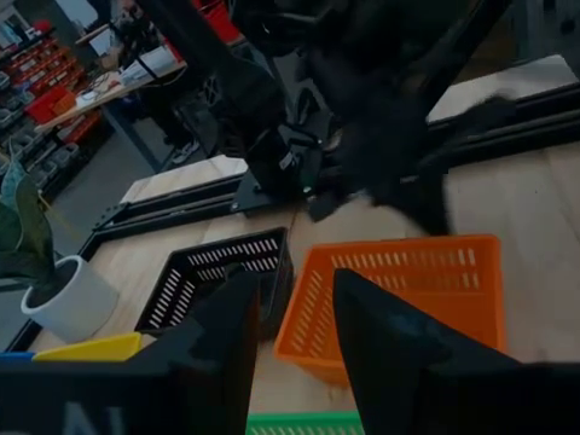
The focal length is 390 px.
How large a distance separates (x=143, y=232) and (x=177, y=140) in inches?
95.75

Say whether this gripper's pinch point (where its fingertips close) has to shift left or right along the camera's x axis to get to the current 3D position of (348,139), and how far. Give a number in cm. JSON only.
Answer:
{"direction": "right", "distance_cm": 4.0}

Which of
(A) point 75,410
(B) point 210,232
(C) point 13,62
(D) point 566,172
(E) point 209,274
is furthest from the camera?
(C) point 13,62

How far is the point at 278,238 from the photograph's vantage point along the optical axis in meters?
0.42

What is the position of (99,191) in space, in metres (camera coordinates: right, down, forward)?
(-1.573, -0.215, 3.133)

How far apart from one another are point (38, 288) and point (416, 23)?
52.3 centimetres

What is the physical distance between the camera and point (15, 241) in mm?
461

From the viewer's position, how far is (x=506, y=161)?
0.43m

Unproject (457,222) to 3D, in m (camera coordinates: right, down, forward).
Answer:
(0.165, 0.005, 0.396)

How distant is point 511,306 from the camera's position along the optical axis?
0.31 metres

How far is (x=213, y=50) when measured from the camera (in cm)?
42.7

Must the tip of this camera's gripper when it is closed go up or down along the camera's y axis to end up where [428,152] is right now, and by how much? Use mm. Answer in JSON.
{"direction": "up", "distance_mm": 70}

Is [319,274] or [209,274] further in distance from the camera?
[209,274]

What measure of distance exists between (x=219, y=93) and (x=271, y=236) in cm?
17.1

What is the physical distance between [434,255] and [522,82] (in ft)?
1.09

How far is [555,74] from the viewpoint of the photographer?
0.50 metres

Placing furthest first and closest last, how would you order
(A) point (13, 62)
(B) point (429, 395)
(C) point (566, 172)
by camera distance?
(A) point (13, 62)
(C) point (566, 172)
(B) point (429, 395)

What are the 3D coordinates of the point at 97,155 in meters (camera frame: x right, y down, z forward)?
(-2.008, -0.648, 3.949)

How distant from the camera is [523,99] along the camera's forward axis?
1.529ft

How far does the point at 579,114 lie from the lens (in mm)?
419

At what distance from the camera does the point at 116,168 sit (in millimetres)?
3350

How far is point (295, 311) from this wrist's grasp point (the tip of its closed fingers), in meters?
0.23

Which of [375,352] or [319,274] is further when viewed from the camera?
[319,274]

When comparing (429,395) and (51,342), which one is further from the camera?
(51,342)

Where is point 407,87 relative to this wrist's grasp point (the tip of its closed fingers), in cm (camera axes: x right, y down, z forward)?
(8.3, -11.6, 18.5)

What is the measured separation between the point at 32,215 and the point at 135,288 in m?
0.17

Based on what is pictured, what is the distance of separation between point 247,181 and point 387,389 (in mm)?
522
